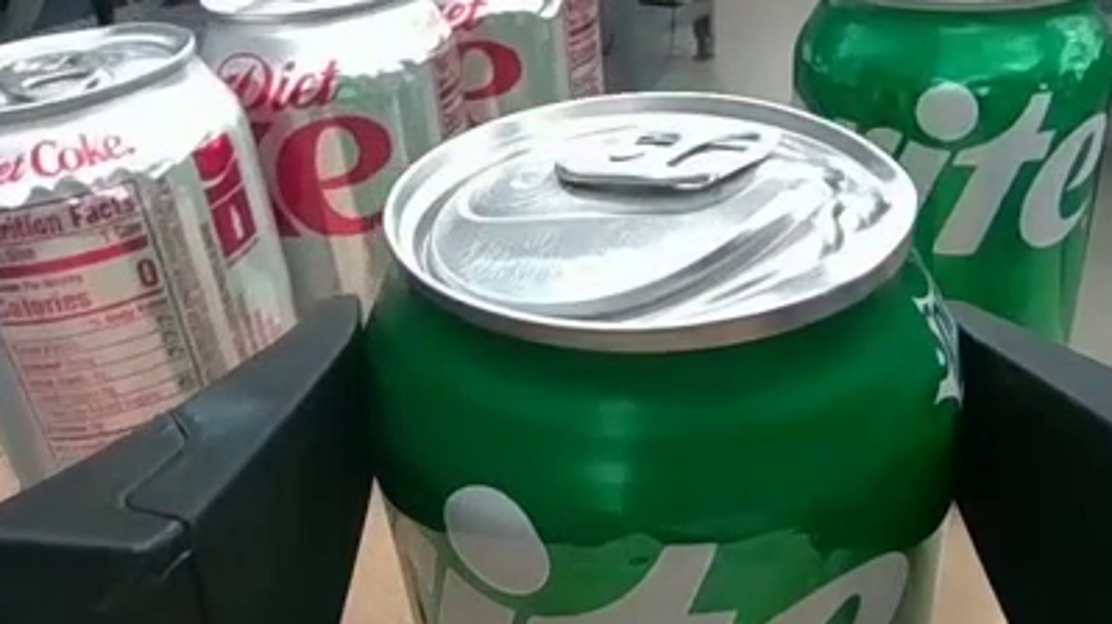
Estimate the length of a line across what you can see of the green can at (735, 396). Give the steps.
True size ≈ 5.7 cm
Opposite edges: (372, 396), (960, 396)
Size in pixels = 960 - 372 = 588 px
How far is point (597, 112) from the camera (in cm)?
10.5
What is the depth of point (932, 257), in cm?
18.2
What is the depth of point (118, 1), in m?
3.93
